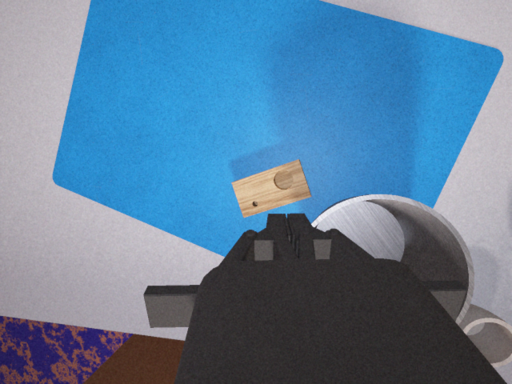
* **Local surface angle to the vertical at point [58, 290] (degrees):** 90
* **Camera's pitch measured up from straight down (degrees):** 13
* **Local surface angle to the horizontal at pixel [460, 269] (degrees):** 83
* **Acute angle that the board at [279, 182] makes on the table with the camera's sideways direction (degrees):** 19
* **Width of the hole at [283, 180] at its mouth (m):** 0.02
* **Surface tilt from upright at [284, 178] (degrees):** 90
